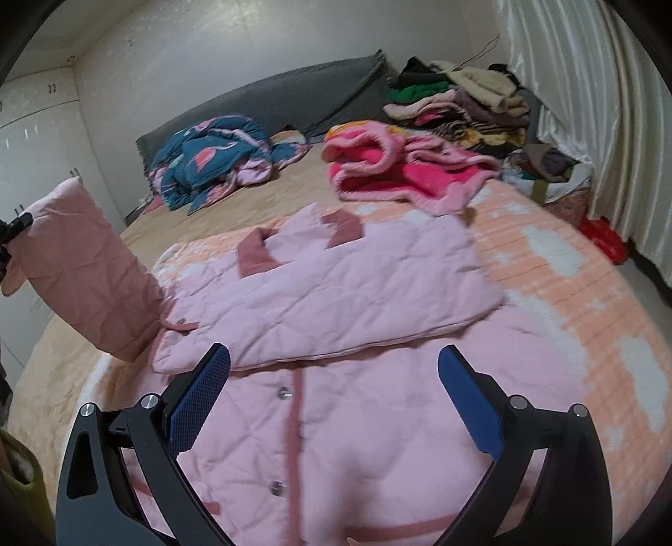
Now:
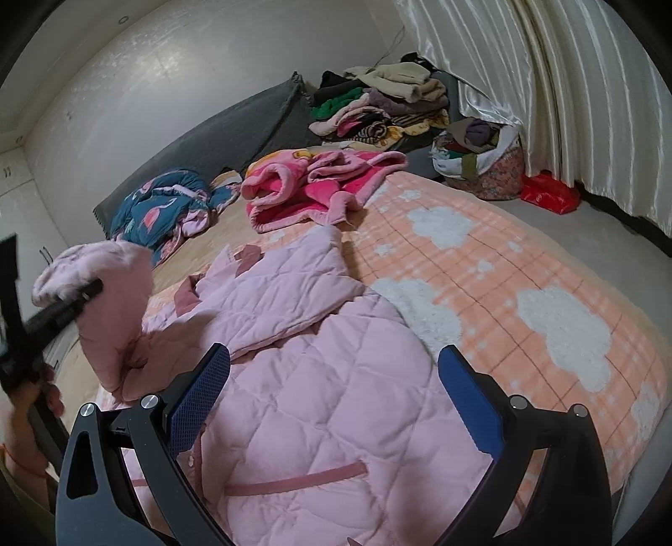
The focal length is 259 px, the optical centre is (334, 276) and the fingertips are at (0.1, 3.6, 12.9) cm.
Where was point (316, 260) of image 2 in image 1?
[458, 253]
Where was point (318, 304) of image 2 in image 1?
[472, 307]
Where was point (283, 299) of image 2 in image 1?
[425, 290]
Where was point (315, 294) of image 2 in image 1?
[466, 294]
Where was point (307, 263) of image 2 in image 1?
[449, 254]
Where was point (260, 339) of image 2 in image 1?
[399, 335]
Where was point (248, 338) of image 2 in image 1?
[380, 331]
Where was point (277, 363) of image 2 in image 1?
[419, 369]
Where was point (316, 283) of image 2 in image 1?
[464, 280]
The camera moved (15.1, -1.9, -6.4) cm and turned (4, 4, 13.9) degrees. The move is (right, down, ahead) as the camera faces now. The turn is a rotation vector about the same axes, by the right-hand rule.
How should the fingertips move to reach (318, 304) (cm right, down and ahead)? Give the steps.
Match in image 1: (472, 307)
Lens distortion: too large to triangulate
Estimated depth: about 31.5 cm
Right of the camera = (x - centre x) * depth / focal length = (318 - 334) * 31.5 / 259 = -1.9 cm
Down from the camera = (y - centre y) * depth / focal length = (304 - 276) * 31.5 / 259 = 3.4 cm
From the fingertips = (right, down, depth) - fingertips = (-1.9, 3.4, 31.5) - (0.1, 3.6, 12.9) = (-2.0, -0.2, 18.6) cm
Between the fingers? no
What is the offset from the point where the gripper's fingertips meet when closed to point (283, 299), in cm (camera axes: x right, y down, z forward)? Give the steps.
Match in image 1: (425, 290)
Lens distortion: small
Corrected for the turn = (425, 290) rotated by (-4, -4, -13.9) degrees = (408, 288)
Shift in x = 408 - 283 = 125 px
Pixels from centre = 408 - 334 = 74 px
Depth = (focal length * move right - pixels from centre * move ahead) / shift = (259 * 15.1 - 74 * (-6.4)) / 125 = (3910.9 - (-473.6)) / 125 = 4384.5 / 125 = 35.1 cm
Right of the camera: about -7.1 cm
Down from the camera: about 3.3 cm
From the fingertips = (right, down, depth) - fingertips = (-7.1, 3.3, 35.1) - (0.1, 3.6, 12.9) = (-7.2, -0.3, 22.2) cm
Between the fingers? no
